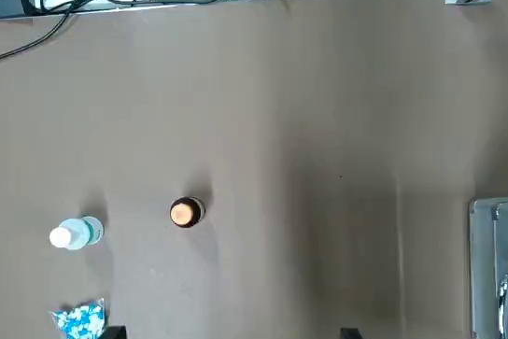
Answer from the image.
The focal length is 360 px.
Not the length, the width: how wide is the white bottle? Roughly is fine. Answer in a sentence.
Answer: Side to side, the width of the white bottle is about 44 millimeters.
